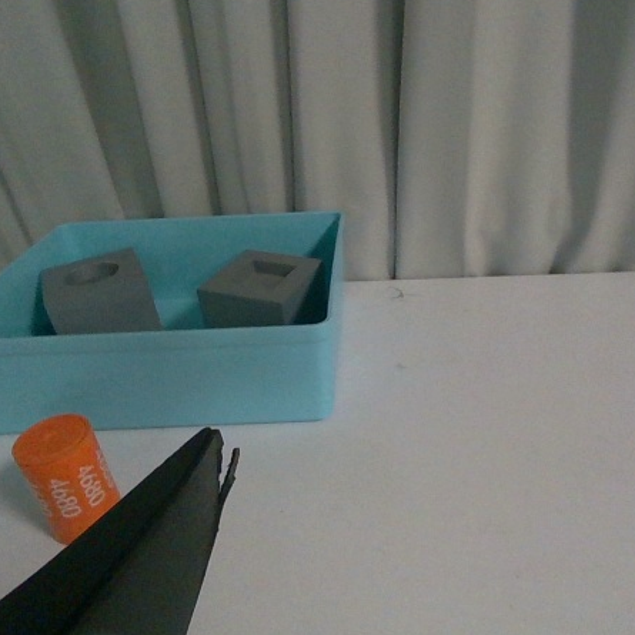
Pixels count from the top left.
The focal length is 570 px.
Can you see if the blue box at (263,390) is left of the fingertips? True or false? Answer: true
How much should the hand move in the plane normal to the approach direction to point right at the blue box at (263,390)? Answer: left by 0.108 m and down by 0.225 m
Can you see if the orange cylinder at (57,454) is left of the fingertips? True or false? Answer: true
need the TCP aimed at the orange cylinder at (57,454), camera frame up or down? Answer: down
